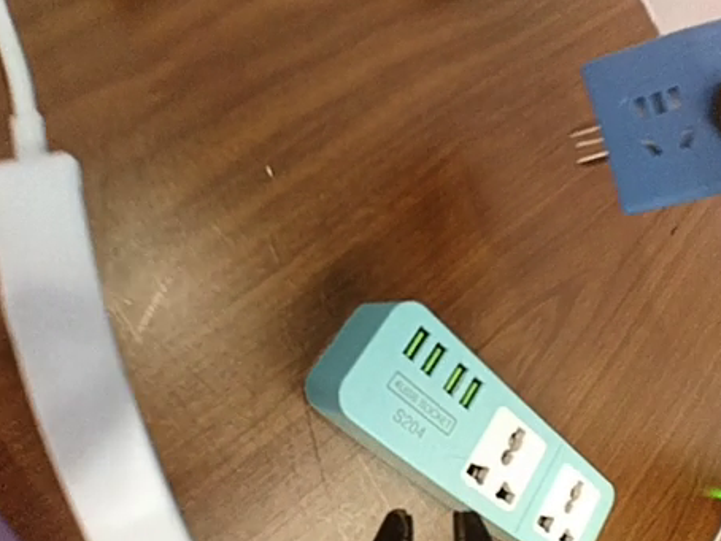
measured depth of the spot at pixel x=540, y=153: 27.1 centimetres
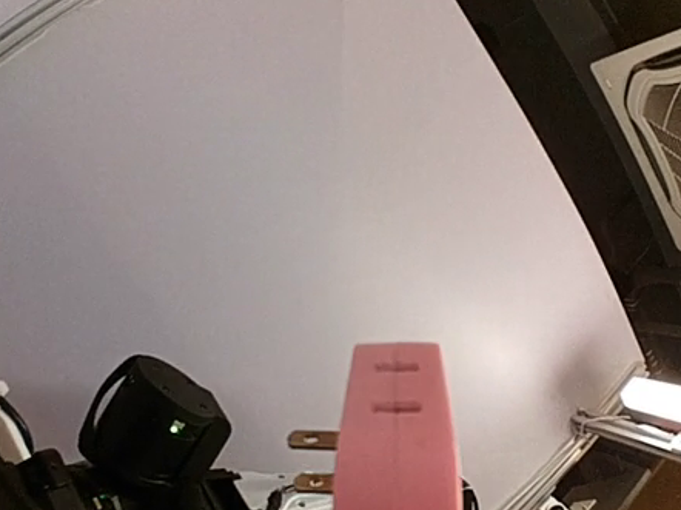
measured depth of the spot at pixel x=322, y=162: 69.5 centimetres
